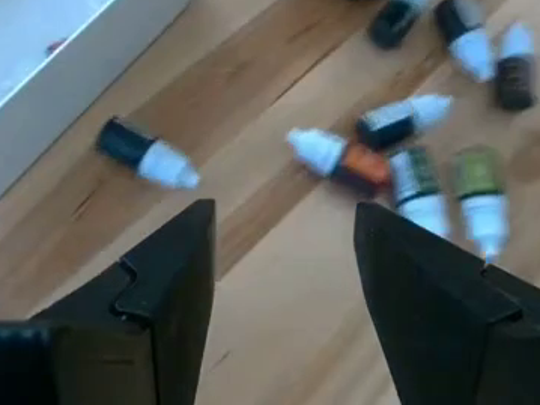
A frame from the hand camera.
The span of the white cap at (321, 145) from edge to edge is 0.02 metres.
